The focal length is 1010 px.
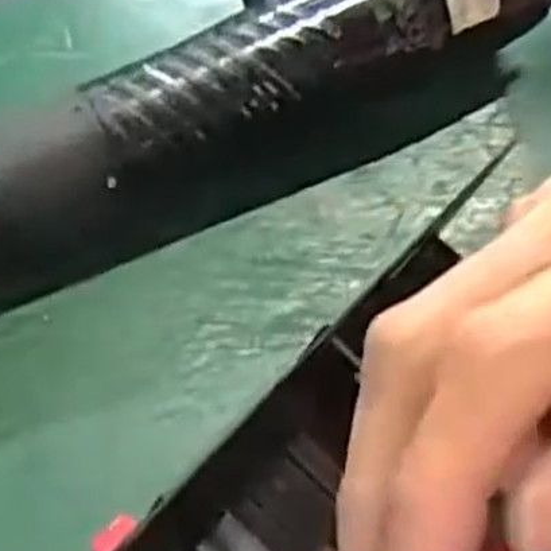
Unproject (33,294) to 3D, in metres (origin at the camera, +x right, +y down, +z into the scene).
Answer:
(-0.064, 0.005, 0.263)

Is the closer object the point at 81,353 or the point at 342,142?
the point at 81,353

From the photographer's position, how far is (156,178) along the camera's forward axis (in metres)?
0.261

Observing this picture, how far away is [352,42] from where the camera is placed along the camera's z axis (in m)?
0.274

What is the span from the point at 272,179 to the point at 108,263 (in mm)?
52

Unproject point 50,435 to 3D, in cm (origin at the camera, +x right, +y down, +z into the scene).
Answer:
(-5.6, 4.0, 24.5)

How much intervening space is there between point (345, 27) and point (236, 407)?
0.105 m

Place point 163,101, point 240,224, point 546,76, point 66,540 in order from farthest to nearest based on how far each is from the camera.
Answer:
point 546,76 > point 240,224 > point 163,101 > point 66,540

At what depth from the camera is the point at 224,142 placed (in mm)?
264

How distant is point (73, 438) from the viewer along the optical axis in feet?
0.808

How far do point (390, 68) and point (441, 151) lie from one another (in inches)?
1.35

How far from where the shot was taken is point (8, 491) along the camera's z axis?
237 millimetres

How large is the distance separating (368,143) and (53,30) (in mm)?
104

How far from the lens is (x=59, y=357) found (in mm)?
256

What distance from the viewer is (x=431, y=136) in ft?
0.987

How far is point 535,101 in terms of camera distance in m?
0.311

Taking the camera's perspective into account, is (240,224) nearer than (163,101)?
No

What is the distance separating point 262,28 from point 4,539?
0.479ft

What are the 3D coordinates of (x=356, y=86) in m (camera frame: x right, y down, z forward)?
(0.021, -0.050, 0.275)

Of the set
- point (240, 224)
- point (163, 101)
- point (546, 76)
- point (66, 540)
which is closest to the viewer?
point (66, 540)

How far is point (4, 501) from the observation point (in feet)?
0.772

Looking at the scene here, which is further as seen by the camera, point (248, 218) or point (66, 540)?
point (248, 218)

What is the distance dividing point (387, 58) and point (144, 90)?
67mm
